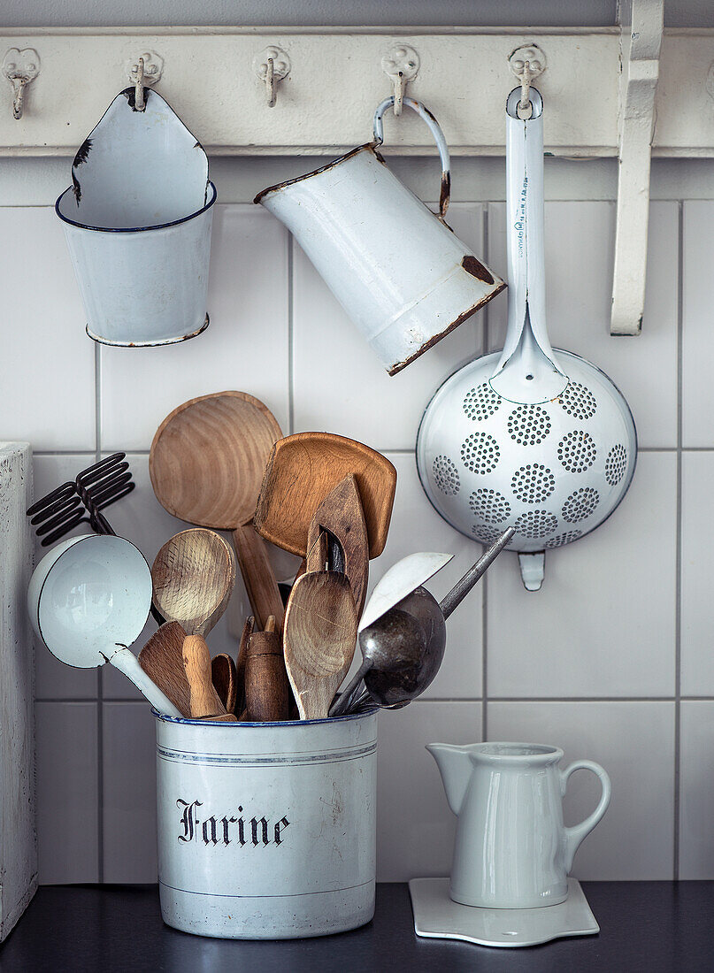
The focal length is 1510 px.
Give me the range from the camera to the enamel flour canister at pixel 266,825. No need to be exact. Tell me briefly.
Answer:
I'd say 1065 mm.
Give me the range from the camera to the white square saucer at pixel 497,920. No need to be exact. Tell me briefly.
Answer:
I'd say 1111 mm.
Give me the range from the camera to the large wooden spoon bowl at pixel 221,478. No need to be exact. Tell me briefly.
Answer:
I'd say 1217 mm.
